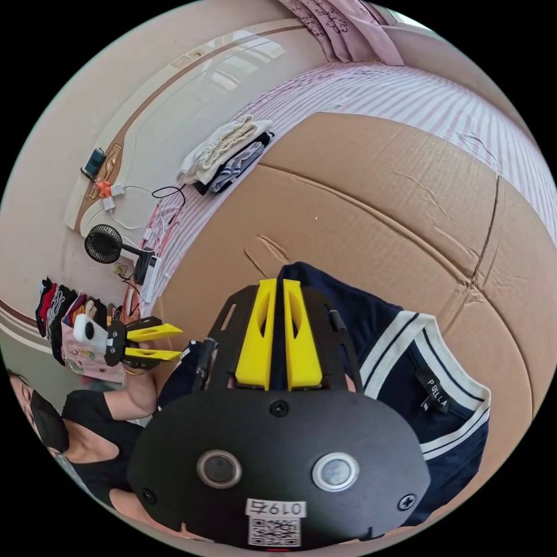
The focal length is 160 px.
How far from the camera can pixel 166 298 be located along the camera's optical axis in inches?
31.02

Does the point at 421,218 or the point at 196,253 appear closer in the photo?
the point at 421,218

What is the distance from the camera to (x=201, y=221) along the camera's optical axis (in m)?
0.808

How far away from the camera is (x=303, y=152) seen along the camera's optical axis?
0.536 metres

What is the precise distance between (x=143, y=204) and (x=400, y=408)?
2139 mm

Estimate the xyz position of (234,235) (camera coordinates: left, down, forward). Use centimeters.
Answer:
(18.1, -18.8, 60.2)

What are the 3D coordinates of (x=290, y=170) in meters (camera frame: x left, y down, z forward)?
(-0.039, -0.439, 0.543)

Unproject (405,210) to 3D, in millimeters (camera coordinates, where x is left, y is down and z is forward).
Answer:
(-316, -187, 316)

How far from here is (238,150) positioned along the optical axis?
0.664 m

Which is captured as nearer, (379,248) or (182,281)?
(379,248)

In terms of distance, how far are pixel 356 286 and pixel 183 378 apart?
70.6cm

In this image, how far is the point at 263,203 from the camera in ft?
1.869

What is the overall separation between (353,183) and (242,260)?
434mm

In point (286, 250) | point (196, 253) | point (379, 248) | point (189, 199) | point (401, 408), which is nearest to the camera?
point (401, 408)

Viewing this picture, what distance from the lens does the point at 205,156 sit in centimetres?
60.9

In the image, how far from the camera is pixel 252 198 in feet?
2.004

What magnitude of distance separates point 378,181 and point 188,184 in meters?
1.361

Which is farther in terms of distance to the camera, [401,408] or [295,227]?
[295,227]

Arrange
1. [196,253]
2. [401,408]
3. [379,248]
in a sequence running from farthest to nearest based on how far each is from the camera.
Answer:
[196,253] → [379,248] → [401,408]

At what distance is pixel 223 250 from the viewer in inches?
24.15

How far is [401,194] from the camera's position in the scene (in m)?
0.326

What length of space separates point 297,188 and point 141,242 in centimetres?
164.1

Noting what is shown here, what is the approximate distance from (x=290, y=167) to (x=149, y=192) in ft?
4.931
